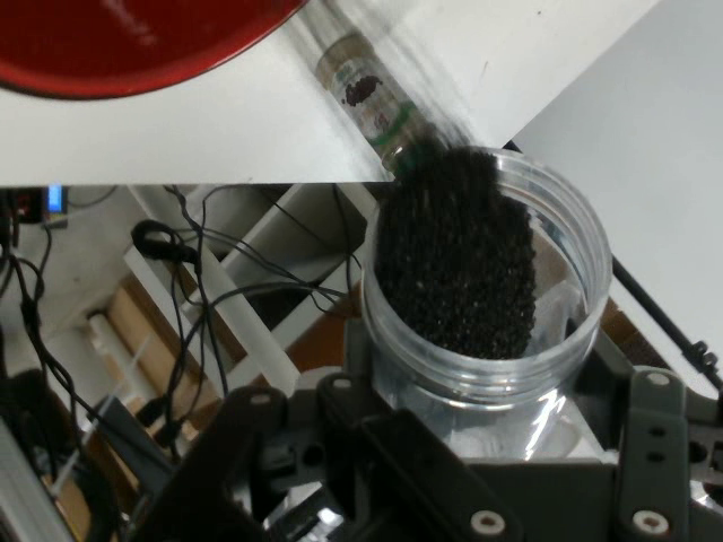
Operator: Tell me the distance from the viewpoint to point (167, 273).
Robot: 165.1 cm
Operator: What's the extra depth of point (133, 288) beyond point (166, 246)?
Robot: 98.6 cm
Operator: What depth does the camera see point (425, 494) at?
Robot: 10.0 cm
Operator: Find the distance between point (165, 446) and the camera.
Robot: 56.7 cm
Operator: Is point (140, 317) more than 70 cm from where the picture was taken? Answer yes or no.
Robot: Yes
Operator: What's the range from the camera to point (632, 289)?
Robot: 94.8 cm
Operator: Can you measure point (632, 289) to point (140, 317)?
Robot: 122.1 cm
